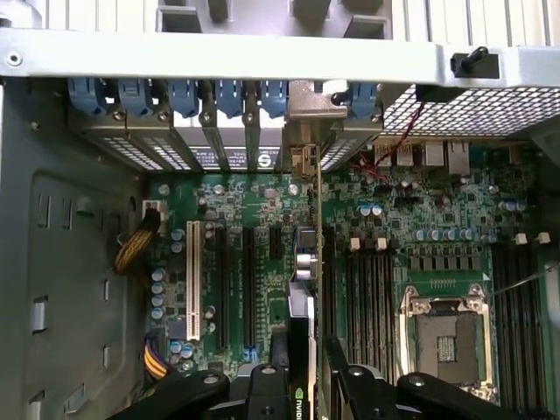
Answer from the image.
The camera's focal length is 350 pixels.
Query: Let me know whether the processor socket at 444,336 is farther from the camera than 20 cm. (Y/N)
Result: Y
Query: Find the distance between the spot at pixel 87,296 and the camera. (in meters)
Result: around 0.179 m
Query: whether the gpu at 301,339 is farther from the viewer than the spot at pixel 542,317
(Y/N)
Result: N
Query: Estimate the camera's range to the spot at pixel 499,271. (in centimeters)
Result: around 27.8 cm
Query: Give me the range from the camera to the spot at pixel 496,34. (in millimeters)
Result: around 328 mm
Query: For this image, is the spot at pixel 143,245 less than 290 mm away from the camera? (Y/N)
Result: Y
